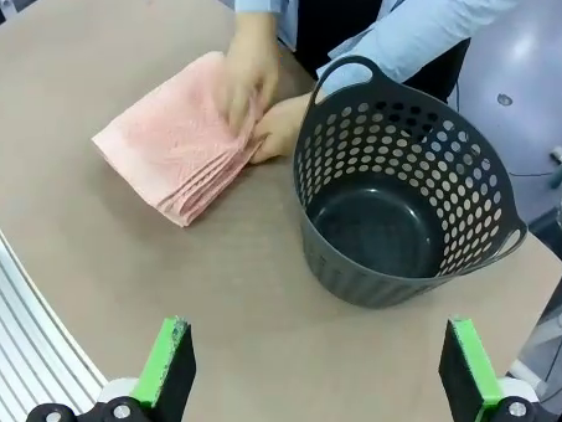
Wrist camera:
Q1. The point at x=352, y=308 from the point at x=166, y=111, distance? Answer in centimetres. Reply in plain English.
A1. Around 39.3cm, point to point.

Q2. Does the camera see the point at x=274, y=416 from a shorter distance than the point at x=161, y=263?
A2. yes

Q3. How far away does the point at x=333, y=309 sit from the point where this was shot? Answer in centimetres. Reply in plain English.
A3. The depth is 59.0cm.

